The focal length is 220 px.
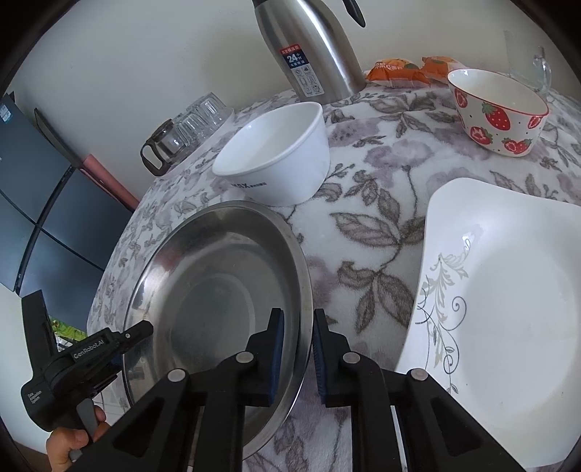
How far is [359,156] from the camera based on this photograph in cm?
20.4

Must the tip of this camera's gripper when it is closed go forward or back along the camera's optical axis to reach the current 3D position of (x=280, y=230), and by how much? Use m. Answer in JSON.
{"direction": "forward", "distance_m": 0.023}

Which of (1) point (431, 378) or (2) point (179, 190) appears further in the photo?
(2) point (179, 190)

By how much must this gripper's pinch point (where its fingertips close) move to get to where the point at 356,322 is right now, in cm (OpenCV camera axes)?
(3.8, 0.5, 0.3)

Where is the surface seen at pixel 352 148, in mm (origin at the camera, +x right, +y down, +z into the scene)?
(62, -115, 214)

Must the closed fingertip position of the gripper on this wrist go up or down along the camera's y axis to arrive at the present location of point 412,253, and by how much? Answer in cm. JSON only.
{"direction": "up", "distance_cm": 3.8}

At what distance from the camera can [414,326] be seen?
0.306 feet

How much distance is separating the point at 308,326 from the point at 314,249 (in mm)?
75

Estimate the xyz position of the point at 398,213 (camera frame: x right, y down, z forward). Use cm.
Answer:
(7.9, -3.2, 15.4)

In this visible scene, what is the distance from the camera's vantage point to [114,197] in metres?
1.054

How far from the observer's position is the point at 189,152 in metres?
0.460

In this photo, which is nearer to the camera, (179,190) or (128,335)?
(128,335)

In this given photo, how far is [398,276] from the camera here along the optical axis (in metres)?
0.133

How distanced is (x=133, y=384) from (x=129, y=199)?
58.07 inches

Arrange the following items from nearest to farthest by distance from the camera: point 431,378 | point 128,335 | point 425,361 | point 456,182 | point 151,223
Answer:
point 431,378 → point 425,361 → point 456,182 → point 128,335 → point 151,223

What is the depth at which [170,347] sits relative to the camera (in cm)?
19.3

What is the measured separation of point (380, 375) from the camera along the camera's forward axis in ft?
0.213

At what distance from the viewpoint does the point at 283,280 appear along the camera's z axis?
167 mm

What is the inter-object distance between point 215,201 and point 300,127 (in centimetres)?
13.9

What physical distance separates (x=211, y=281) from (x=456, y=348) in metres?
0.206

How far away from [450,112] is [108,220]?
155.6 cm

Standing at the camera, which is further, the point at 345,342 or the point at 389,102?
the point at 389,102

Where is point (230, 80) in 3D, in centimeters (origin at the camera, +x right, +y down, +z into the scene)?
(-17.2, -47.2, 44.3)

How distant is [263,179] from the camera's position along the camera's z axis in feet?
0.557

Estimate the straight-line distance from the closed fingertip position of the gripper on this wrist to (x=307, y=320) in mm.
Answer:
17

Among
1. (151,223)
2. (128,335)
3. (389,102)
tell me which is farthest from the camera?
(151,223)

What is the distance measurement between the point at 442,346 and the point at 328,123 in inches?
10.80
